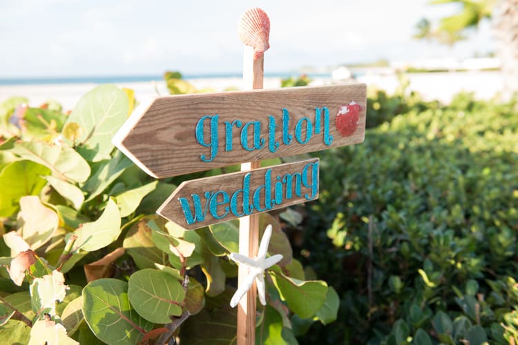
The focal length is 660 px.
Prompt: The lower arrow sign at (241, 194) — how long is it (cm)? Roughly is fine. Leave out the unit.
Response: 30

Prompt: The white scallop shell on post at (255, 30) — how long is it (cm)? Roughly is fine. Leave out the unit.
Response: 8

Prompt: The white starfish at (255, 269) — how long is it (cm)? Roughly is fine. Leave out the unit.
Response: 17

